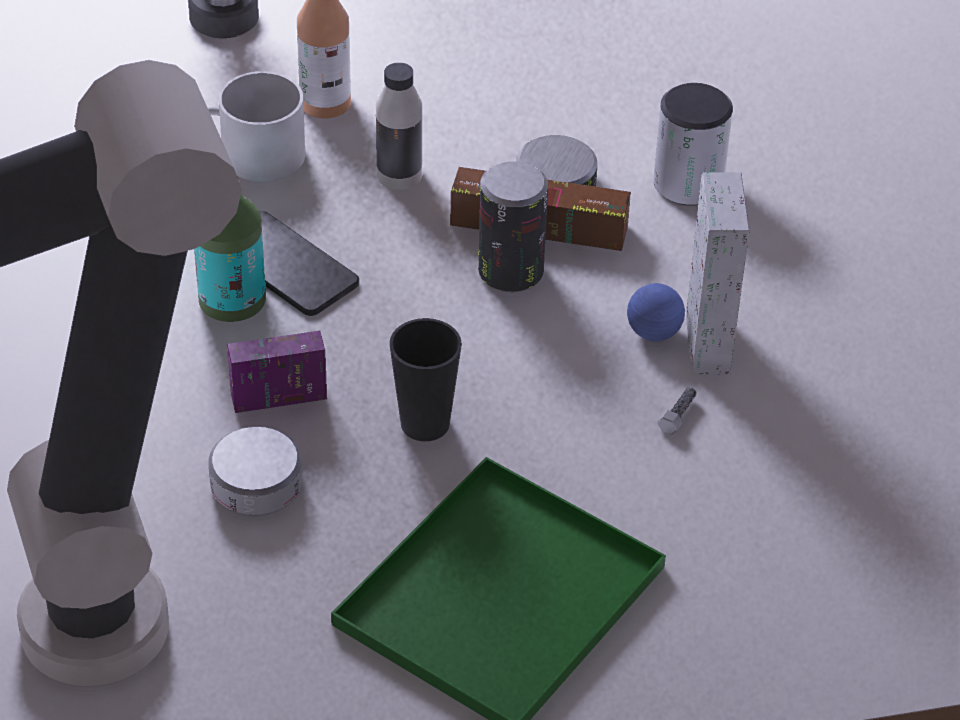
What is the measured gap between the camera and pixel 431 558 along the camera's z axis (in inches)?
83.62

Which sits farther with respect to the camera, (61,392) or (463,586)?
(463,586)

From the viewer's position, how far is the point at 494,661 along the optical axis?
6.707 ft

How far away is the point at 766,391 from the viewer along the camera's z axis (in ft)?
7.491

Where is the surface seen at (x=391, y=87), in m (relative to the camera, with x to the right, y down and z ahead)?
(-0.089, -0.275, 2.397)

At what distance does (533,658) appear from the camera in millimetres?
2047

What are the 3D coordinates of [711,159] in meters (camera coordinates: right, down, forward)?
(0.236, -0.205, 2.426)

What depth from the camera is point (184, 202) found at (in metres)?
1.694

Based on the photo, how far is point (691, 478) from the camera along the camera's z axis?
2.202 m

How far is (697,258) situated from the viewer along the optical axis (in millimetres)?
2254

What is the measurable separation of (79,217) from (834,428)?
840mm

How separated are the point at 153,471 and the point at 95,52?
635mm

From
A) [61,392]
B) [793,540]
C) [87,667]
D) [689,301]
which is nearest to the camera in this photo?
[61,392]

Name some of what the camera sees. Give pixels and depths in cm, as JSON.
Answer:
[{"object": "can", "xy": [255, 471], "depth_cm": 215.1}, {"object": "box", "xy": [716, 272], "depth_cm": 220.1}]

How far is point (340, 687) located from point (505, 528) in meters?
0.228

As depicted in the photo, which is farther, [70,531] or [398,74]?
[398,74]

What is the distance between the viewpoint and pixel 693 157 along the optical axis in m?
2.420

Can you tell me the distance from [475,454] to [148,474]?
0.303m
